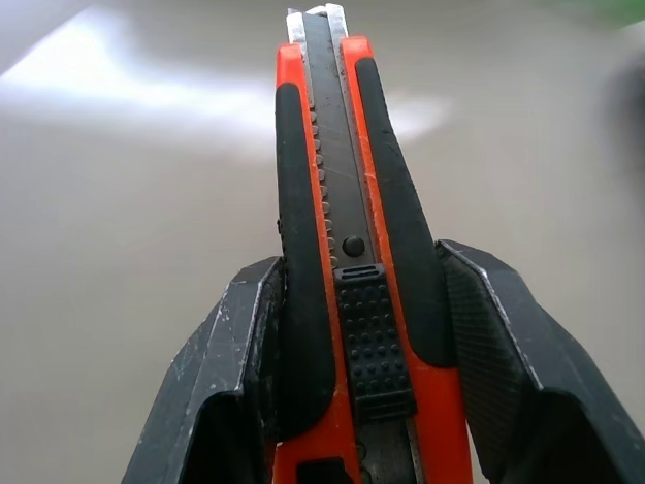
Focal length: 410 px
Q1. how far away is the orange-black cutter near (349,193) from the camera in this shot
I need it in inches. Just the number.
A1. 4

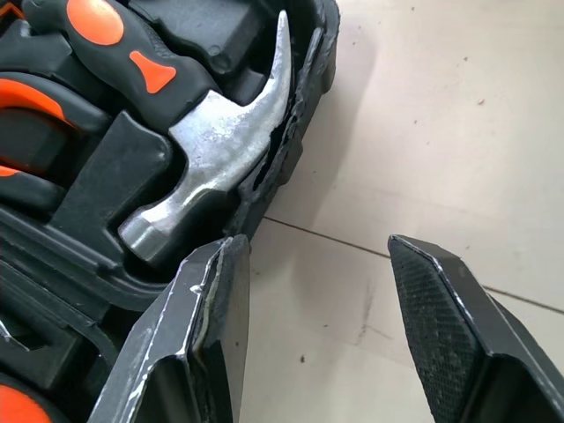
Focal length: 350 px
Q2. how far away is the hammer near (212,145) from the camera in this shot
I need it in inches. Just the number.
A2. 4

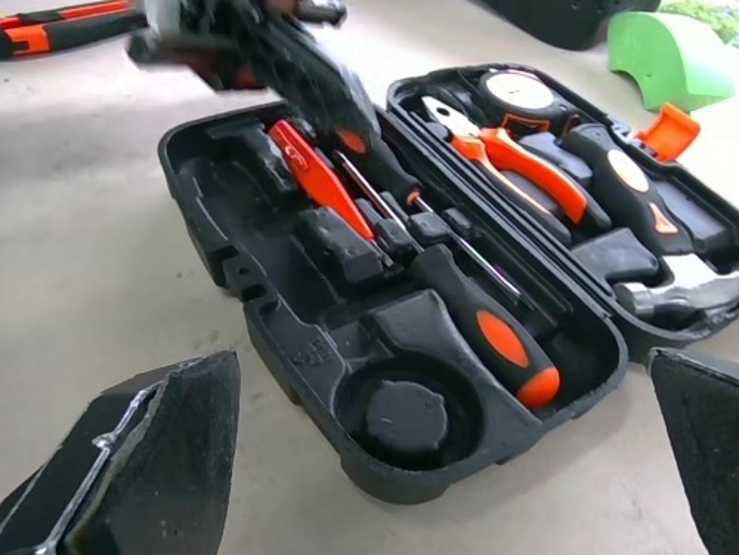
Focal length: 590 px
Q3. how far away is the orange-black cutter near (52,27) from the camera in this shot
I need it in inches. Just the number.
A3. 16

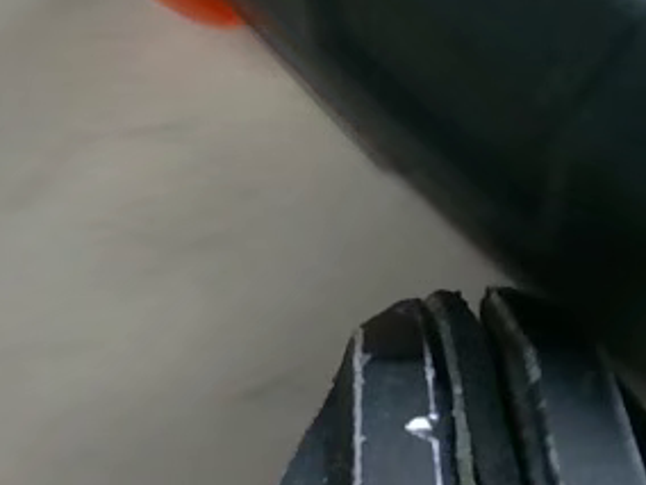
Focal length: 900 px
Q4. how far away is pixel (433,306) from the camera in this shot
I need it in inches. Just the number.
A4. 3

